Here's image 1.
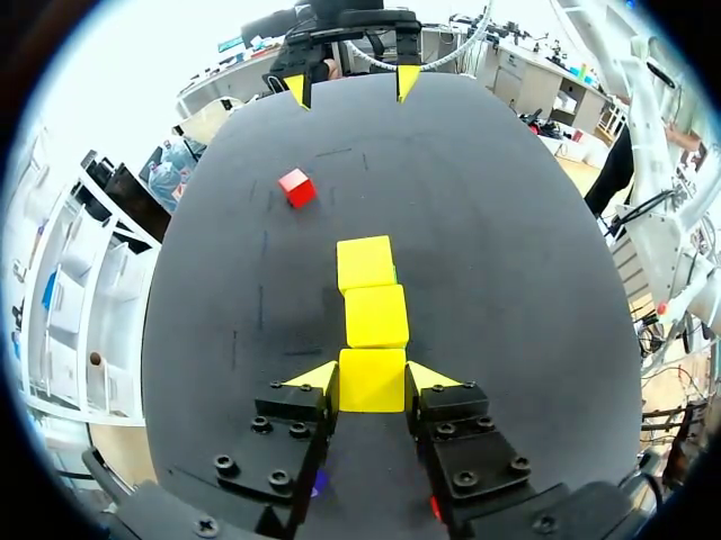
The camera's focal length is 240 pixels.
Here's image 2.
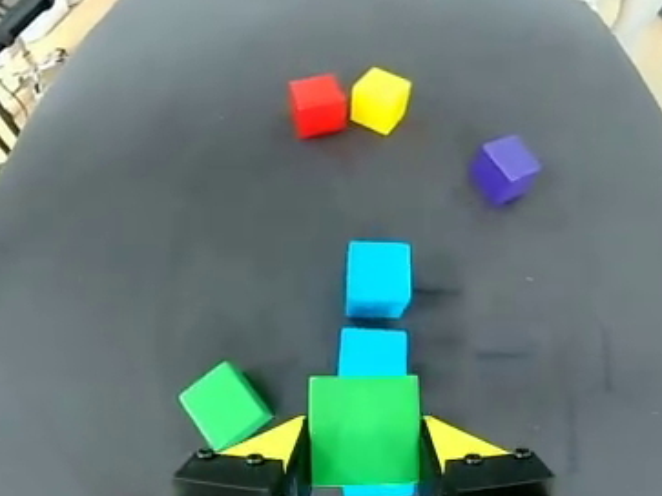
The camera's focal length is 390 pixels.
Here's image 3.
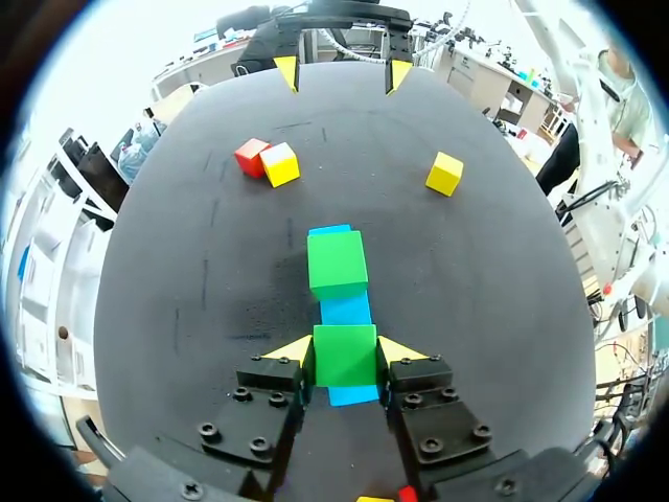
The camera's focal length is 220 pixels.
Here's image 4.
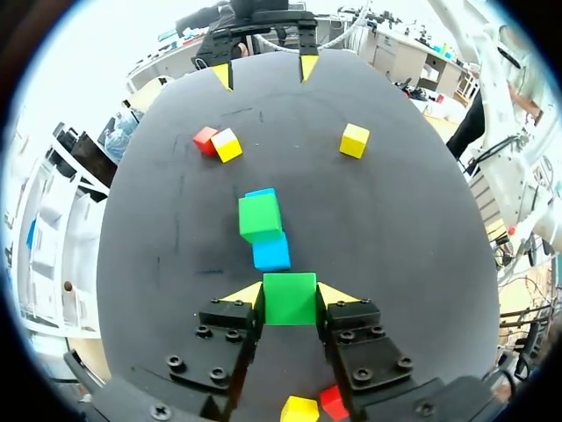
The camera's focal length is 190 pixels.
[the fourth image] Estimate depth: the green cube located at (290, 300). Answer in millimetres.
Roughly 95 mm from the viewpoint.
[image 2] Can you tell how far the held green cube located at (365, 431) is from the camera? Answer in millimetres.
Looks like 91 mm.
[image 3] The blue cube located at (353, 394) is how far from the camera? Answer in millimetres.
It's roughly 112 mm from the lens.
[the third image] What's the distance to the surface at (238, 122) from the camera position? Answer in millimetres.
281 mm, roughly.
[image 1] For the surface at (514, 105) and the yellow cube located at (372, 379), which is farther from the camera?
I think the surface at (514, 105).
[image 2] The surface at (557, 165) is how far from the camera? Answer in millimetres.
I'd say 251 mm.
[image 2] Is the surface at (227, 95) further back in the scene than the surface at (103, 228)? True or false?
True.
